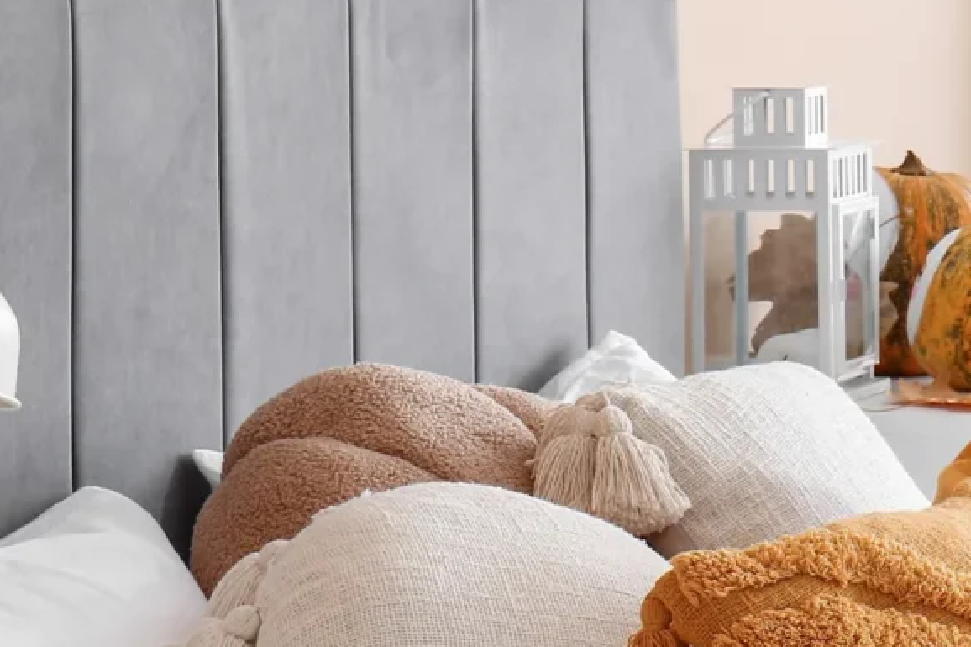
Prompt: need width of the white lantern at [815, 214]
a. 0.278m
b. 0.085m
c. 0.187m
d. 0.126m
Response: c. 0.187m

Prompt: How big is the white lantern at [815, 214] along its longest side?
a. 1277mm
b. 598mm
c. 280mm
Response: c. 280mm

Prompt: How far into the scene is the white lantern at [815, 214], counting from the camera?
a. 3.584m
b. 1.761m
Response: a. 3.584m

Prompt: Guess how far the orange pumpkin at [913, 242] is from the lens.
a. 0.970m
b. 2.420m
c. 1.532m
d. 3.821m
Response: d. 3.821m

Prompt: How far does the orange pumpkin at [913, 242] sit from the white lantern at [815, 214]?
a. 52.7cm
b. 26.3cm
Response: b. 26.3cm

